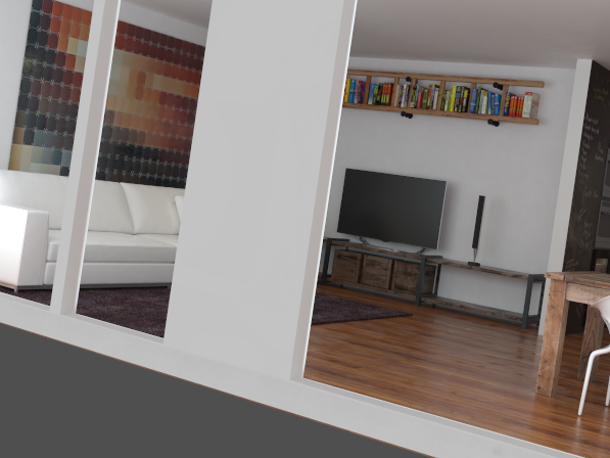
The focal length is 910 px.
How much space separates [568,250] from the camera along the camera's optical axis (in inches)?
315

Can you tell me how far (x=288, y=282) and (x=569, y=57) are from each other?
4809 millimetres

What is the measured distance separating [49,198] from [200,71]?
2.86 m

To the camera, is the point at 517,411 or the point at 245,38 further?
the point at 517,411

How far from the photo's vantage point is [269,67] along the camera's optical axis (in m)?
4.30

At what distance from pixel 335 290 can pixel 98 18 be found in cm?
489

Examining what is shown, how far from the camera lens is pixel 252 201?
170 inches

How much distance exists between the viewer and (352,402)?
4082mm

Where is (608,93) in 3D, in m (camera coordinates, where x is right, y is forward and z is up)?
(2.86, 8.32, 1.28)

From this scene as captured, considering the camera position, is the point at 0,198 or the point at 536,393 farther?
the point at 0,198

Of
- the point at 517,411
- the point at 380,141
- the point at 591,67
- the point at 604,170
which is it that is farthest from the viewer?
the point at 380,141

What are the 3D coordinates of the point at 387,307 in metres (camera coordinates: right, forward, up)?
(0.78, 8.57, -0.74)

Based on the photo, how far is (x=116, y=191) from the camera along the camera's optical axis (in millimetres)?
7957

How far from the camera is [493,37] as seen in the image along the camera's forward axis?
753 centimetres

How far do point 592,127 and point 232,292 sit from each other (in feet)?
16.1

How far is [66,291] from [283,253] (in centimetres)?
149

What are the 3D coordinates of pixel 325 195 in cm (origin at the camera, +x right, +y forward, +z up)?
(10, 418, 15)

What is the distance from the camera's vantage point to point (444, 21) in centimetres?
721

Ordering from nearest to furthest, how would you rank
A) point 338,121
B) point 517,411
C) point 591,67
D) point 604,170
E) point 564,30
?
1. point 338,121
2. point 517,411
3. point 564,30
4. point 591,67
5. point 604,170

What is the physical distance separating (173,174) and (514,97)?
358cm

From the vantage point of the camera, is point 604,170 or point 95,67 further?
point 604,170

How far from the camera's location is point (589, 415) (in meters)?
5.00

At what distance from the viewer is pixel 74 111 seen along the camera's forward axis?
8.40 m
